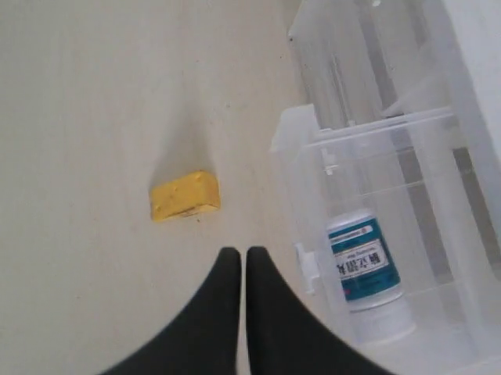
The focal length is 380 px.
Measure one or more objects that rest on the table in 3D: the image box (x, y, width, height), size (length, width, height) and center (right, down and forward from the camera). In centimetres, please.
1. yellow block: [150, 171, 71, 51]; [7.0, 3.7, 4.5]; [-6.6, 1.0, 38.6] cm

